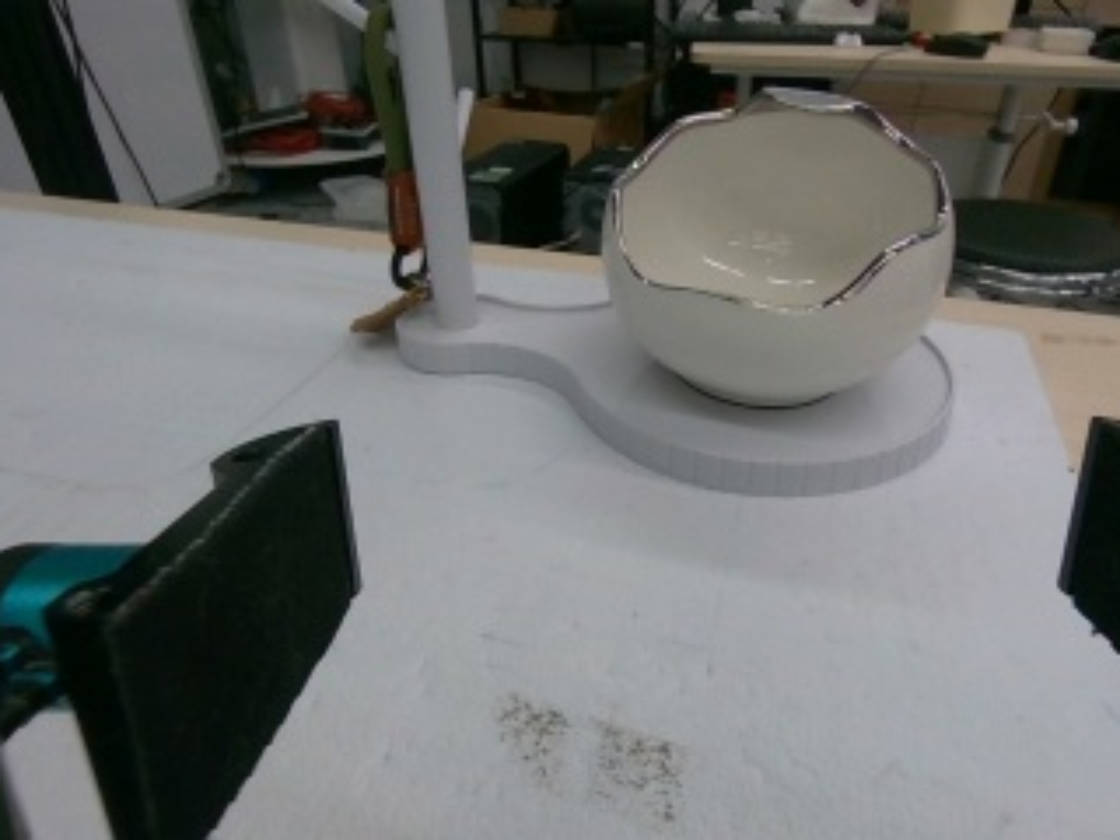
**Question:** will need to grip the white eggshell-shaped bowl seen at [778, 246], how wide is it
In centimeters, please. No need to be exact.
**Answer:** Roughly 13 centimeters.

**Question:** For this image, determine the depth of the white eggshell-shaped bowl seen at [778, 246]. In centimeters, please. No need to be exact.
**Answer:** 32 centimeters.

